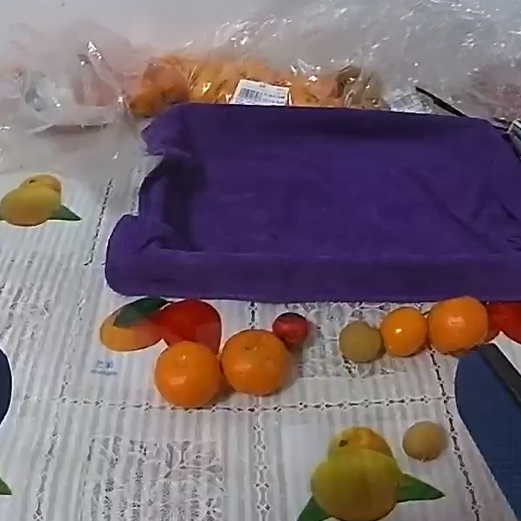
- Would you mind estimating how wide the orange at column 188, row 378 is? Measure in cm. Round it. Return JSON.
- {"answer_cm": 4}
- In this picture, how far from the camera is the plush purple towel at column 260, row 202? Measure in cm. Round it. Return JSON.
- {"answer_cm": 45}
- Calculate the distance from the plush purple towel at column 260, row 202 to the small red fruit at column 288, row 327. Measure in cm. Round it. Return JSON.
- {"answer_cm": 14}
